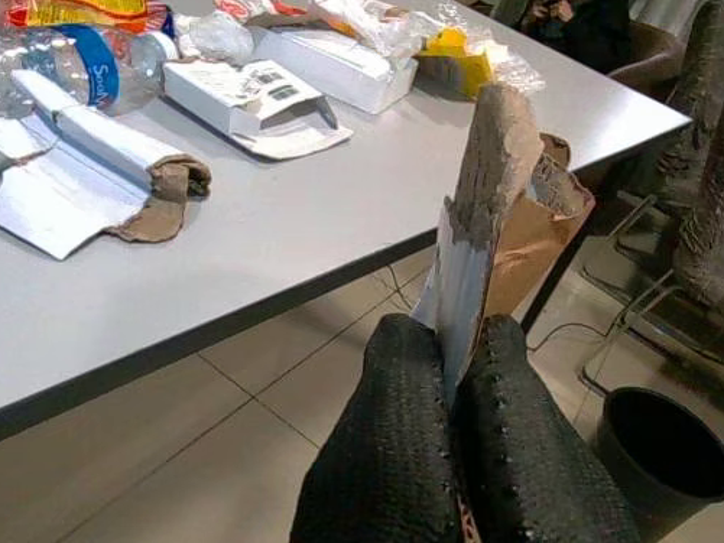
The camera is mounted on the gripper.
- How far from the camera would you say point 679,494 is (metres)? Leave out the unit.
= 0.887
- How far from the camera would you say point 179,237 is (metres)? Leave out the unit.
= 0.312
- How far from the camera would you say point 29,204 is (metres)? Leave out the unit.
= 0.282
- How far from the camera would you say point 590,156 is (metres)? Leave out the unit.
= 0.617
